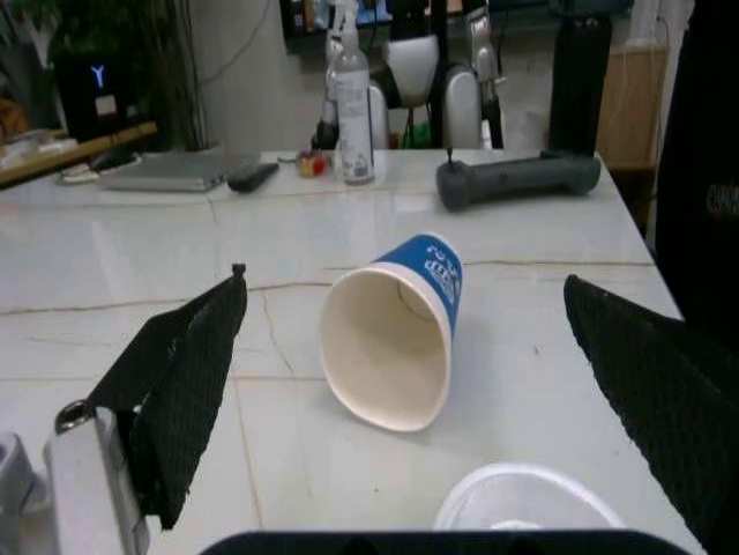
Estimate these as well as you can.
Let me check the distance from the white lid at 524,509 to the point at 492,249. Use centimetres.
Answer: approx 27.4 centimetres
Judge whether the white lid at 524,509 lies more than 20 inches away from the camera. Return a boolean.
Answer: False
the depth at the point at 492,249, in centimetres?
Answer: Around 42.8 centimetres.
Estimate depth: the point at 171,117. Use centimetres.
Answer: Somewhere near 255.3 centimetres.
